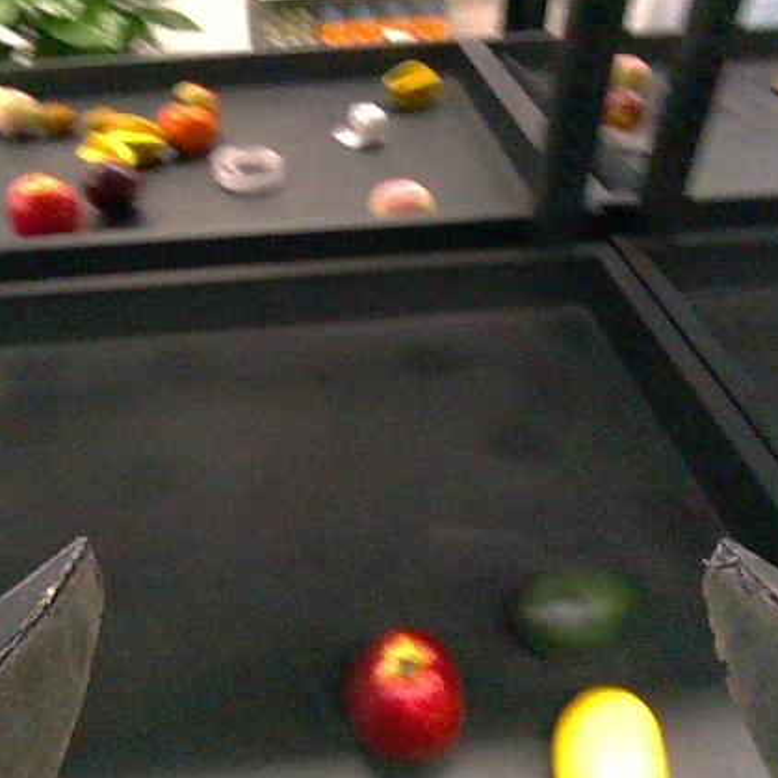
(1) With a dark bar growing down from the image's top, would the dark green fruit at pixel (572, 608) stay uncovered longer than the yellow mango?
Solution: No
(2) Pulling the yellow mango to centre it in the picture: is the leading edge its left or right side?
Solution: Left
(3) If you were moving the dark green fruit at pixel (572, 608) instead, would you move it left or right, as the camera sees it, to put it dead centre?
Solution: Left
(4) If the yellow mango were slid straight up to the top edge of the photo, would it still be in the right half?
Solution: Yes
